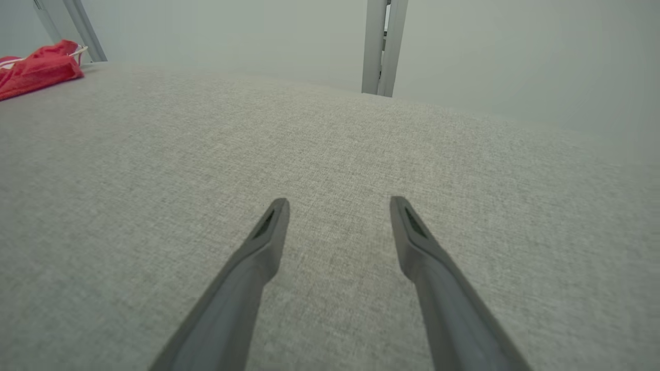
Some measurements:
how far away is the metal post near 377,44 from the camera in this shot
0.535 metres
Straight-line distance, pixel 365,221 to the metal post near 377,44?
0.517 metres
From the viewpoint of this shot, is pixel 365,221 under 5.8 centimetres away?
no
